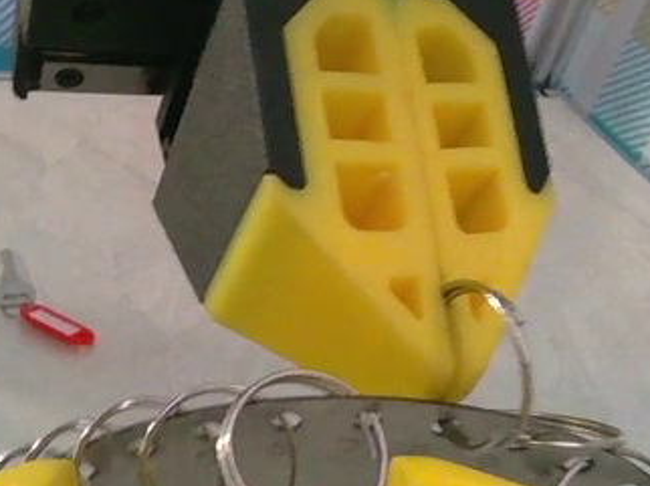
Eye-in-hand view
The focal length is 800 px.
Question: Estimate how far from the lens the point at (x=1, y=341) is.
Answer: approximately 17.0in

Question: i need the depth for the point at (x=289, y=162)
Answer: approximately 4.3in

Question: How long would a straight line from the point at (x=1, y=341) to the point at (x=332, y=484) be?
Answer: approximately 14.5in

Question: Checking: how far is the point at (x=491, y=99) from my camera right now?
Answer: approximately 5.1in

Question: How far back from the lens is the point at (x=489, y=208)?
Answer: approximately 5.0in

Question: Is the point at (x=323, y=372) more distant from the camera than 10in? (Y/N)
Answer: N

Question: does the point at (x=332, y=484) sit further than 7in away from the lens
(Y/N)
Answer: N

Question: Does the point at (x=439, y=132) lie beyond 2.4in of the camera? (Y/N)
Answer: Y

